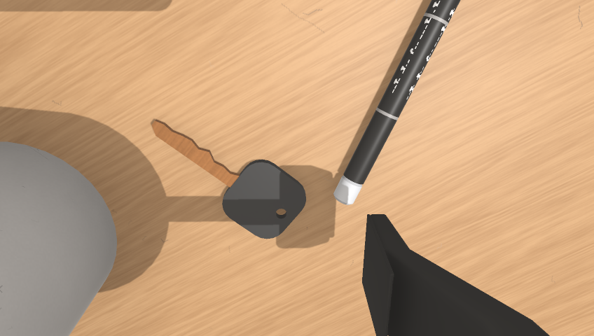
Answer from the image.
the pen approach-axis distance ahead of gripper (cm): 2
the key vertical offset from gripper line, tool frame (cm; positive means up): +1
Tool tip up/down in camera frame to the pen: up
